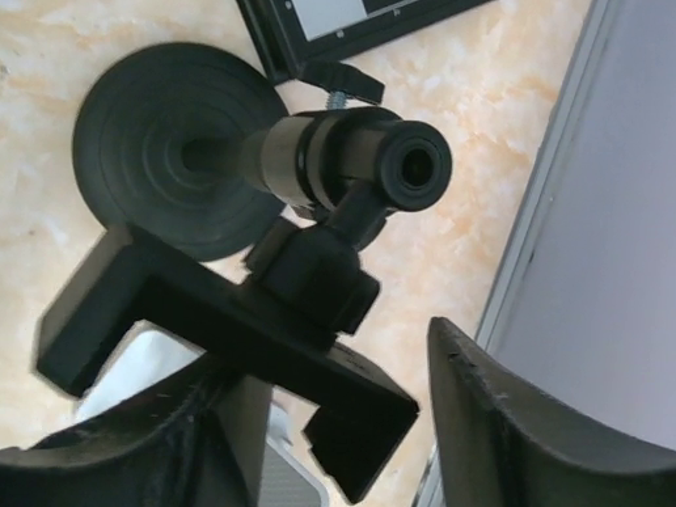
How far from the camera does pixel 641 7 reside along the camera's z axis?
43.2 cm

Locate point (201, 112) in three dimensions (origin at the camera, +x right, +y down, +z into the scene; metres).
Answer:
(-0.068, -0.071, 0.286)

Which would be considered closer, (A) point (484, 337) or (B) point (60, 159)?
(B) point (60, 159)

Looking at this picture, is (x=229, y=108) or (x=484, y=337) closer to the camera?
(x=229, y=108)

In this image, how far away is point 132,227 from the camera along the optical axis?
11.7 centimetres

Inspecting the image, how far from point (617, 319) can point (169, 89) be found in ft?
1.036

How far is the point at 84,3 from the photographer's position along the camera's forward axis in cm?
27.4

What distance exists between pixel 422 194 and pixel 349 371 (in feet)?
0.144

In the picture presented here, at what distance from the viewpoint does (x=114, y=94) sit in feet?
0.909

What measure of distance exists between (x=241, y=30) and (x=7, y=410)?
0.230 m

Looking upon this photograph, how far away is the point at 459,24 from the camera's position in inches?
14.02

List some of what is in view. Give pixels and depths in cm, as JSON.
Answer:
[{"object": "phone stand", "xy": [311, 161], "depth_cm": 15.0}]

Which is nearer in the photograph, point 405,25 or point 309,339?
point 309,339

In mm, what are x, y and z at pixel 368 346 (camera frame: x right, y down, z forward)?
(20, 60, 368)

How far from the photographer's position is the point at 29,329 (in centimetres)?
28.8

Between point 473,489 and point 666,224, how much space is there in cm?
34.4

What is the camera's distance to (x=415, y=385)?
388 millimetres

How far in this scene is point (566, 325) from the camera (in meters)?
0.411
